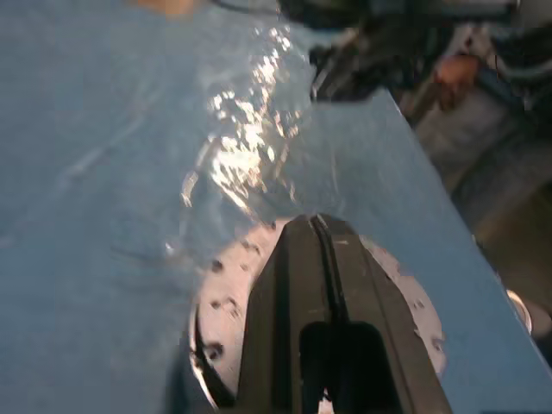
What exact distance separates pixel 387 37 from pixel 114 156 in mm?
187

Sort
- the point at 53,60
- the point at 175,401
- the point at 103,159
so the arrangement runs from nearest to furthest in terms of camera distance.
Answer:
the point at 175,401
the point at 103,159
the point at 53,60

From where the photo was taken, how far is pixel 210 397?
0.11 metres

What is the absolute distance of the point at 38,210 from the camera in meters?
0.18

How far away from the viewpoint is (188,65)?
1.217 feet

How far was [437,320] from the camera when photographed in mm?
134

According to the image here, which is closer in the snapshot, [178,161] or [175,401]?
[175,401]

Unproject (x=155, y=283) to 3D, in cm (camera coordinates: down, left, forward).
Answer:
(3.9, 6.1, 16.7)

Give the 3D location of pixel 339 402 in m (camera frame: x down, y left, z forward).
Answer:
(0.038, -0.011, 0.064)

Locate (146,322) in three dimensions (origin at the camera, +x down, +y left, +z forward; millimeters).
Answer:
(53, 60, 151)

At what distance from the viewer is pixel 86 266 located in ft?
0.53

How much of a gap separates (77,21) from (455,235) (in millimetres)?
445

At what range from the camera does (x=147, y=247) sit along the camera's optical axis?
0.18 metres

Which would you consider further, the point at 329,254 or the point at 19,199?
the point at 19,199

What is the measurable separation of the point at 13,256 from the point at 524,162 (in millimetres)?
1091

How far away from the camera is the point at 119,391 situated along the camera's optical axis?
0.13m

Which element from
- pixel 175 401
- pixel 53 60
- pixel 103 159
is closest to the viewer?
pixel 175 401

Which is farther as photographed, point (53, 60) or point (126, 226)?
point (53, 60)

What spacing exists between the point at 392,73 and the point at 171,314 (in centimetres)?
17.9

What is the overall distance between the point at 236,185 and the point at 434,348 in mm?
161

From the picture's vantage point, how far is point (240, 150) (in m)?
0.28

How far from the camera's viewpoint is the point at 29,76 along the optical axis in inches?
10.65

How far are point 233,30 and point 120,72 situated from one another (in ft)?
0.83
